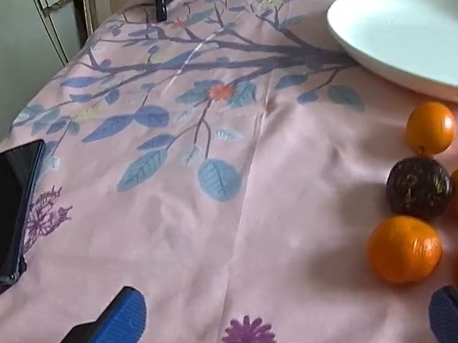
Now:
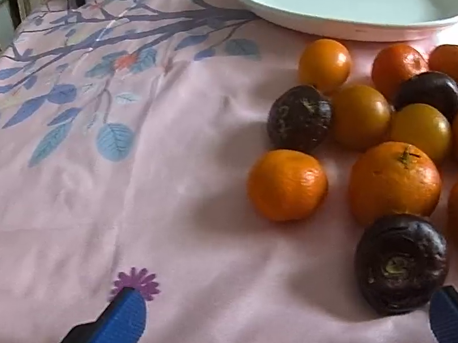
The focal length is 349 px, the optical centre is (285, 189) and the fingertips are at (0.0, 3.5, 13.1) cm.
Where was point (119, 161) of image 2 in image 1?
[225, 202]
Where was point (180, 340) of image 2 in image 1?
out of view
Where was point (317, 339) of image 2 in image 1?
out of view
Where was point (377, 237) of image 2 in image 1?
out of view
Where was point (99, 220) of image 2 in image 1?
[205, 262]
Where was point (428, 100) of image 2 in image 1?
out of view
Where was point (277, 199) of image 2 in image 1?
[401, 266]
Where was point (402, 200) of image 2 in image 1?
out of view
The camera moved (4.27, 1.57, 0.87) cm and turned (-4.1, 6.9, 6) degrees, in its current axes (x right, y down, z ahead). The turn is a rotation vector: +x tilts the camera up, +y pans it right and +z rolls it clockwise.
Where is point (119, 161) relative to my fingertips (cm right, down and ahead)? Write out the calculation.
In image 1: (225, 202)
Lens distortion: too large to triangulate
Depth by eye ≈ 20.4 cm
Right of the camera ≈ -10.6 cm
Down from the camera ≈ -1.8 cm
Offset = (right, down, depth) - fingertips = (-10.6, -1.8, 20.4) - (0.0, 3.5, 13.1) = (-10.6, -5.3, 7.3) cm
If I closed now, would that point be between the fingertips? no
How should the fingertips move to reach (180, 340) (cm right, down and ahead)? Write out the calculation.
In image 1: out of view, so can't triangulate
Depth by eye ≈ 13.0 cm
Right of the camera ≈ -4.4 cm
Down from the camera ≈ 6.3 cm
Offset = (right, down, depth) - fingertips = (-4.4, 6.3, 13.0) - (0.0, 3.5, 13.1) = (-4.4, 2.8, -0.1) cm
If I closed now, would that point be between the fingertips? no
